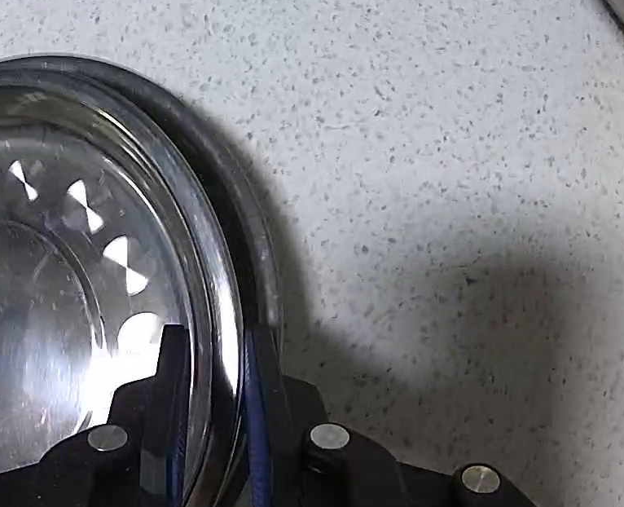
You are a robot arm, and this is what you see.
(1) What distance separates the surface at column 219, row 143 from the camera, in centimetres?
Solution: 15.2 centimetres
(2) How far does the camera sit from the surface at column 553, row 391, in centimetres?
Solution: 14.5 centimetres
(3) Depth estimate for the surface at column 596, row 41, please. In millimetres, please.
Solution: 183 millimetres
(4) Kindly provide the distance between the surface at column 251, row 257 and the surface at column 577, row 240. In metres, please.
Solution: 0.113 metres
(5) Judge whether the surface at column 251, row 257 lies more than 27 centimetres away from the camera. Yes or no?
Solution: No
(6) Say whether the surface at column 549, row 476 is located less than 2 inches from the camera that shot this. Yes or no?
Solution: No
